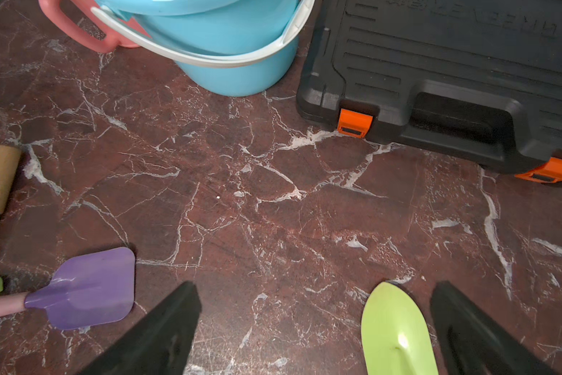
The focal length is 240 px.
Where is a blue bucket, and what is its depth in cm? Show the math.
Location: (218, 24)
Endpoints: (100, 19), (307, 19)
Size in the image = 307 - 100 = 207 px
Real size ~ 17.4 cm
Depth = focal length * real size / size in the image = 240 * 17.4 / 207 = 20.2 cm
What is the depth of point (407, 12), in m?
0.295
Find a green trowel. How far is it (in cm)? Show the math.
Location: (396, 339)
Endpoints: (361, 338), (426, 325)
Size in the image = sqrt((426 - 361)**2 + (338 - 325)**2) = 66 px
Real size ~ 7.2 cm
Depth = focal length * real size / size in the image = 240 * 7.2 / 66 = 26.2 cm
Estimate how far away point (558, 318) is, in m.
0.274
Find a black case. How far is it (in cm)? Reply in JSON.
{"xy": [468, 43], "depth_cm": 28.2}
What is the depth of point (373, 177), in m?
0.318
